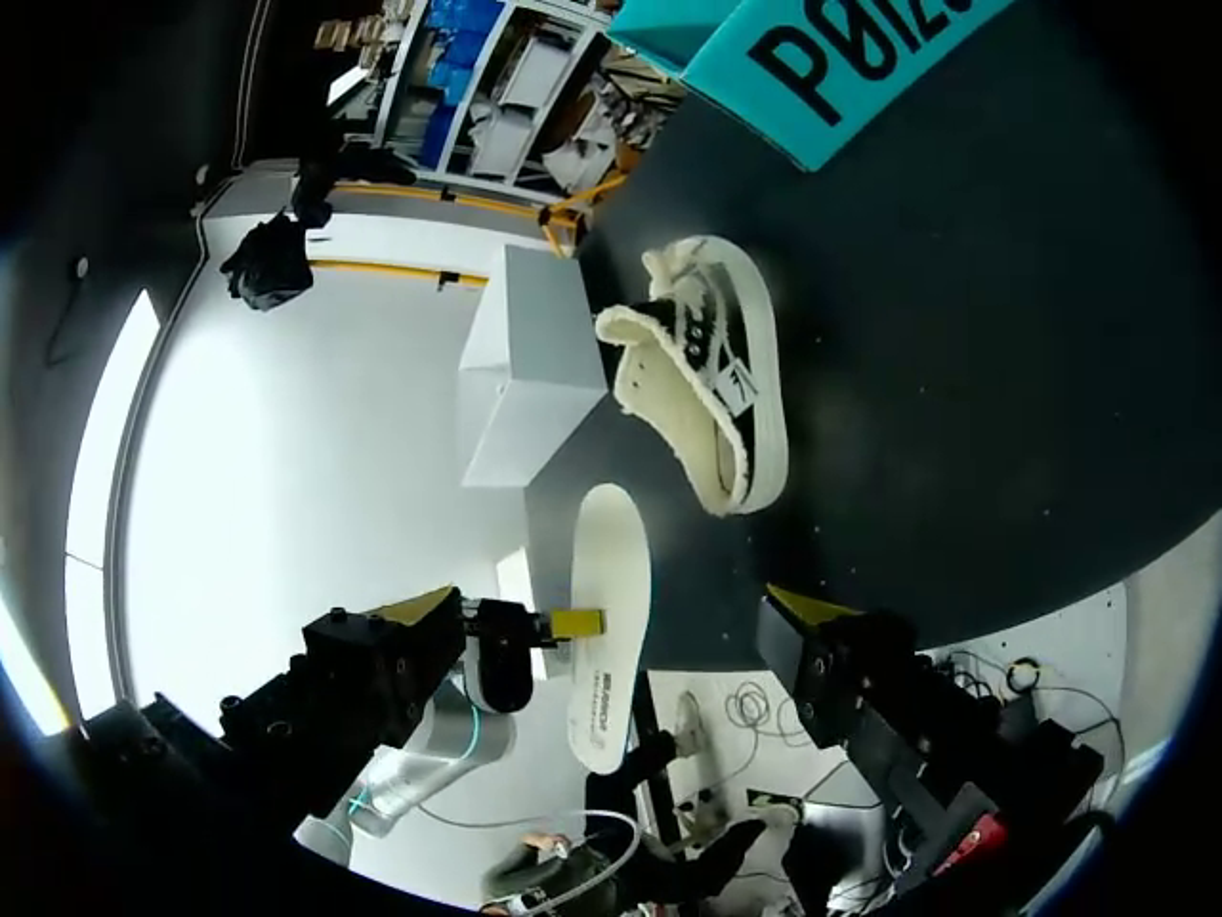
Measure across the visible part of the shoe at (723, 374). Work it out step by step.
True span ~ 13.9 cm
Opposite edges: (621, 404), (779, 358)
Span in the image = sqrt((779 - 621)**2 + (404 - 358)**2) = 165 px
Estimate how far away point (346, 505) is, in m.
1.343
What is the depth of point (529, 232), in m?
2.104
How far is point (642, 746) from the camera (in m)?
1.221
